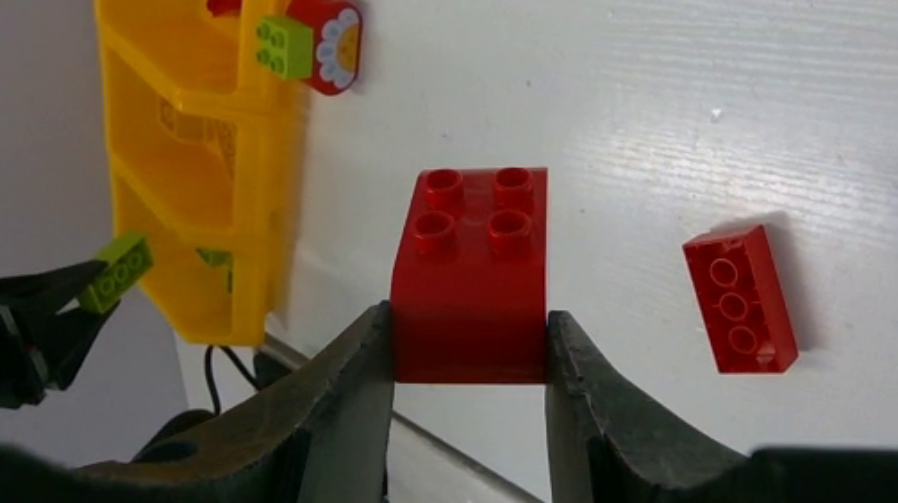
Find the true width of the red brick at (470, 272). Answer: 3.1 centimetres
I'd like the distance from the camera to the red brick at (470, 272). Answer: 14.3 centimetres
